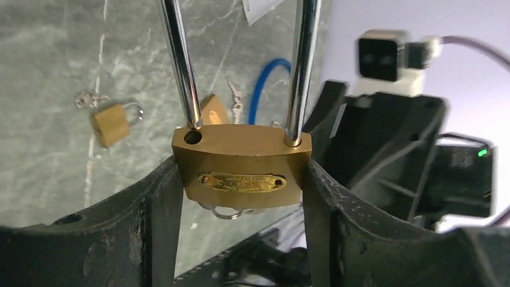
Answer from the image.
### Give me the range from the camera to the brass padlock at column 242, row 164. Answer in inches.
4.9 inches

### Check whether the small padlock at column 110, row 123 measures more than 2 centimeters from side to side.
Yes

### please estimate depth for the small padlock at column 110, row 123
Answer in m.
0.308 meters

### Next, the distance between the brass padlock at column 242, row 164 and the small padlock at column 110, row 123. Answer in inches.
9.2 inches

